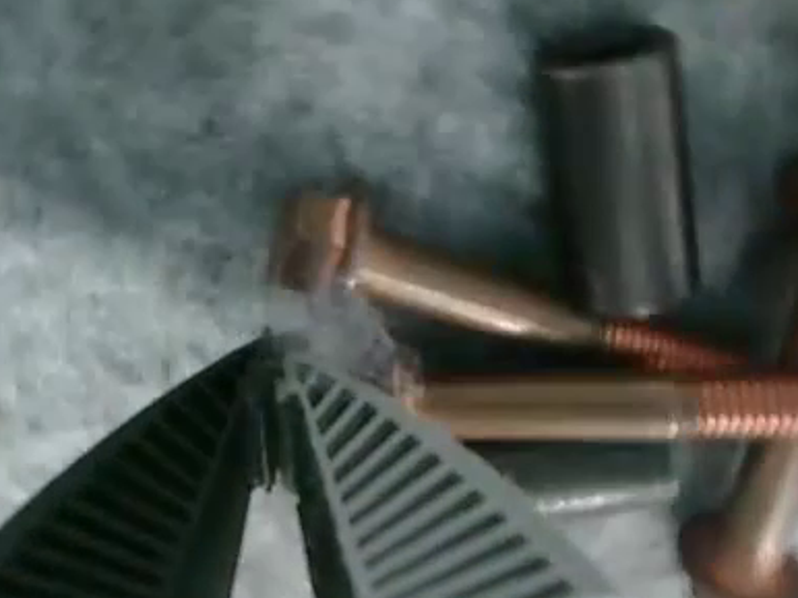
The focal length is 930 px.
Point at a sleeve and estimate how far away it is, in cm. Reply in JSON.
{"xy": [612, 164], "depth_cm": 11.8}
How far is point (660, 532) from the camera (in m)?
0.147
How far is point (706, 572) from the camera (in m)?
0.142
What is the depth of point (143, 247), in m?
0.129
